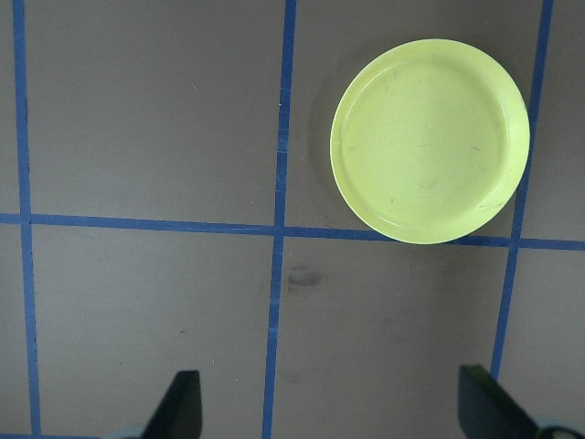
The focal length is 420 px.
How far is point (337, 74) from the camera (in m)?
0.390
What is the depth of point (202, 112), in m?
0.393
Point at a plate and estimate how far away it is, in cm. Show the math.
Location: (430, 140)
Endpoints: (429, 39), (429, 243)
Apparent size = 243 − 39 = 204 px
True size ≈ 18.6 cm
Distance = focal length × true size ÷ apparent size = 420 × 18.6 ÷ 204 = 38.3 cm
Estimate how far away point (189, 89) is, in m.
0.389
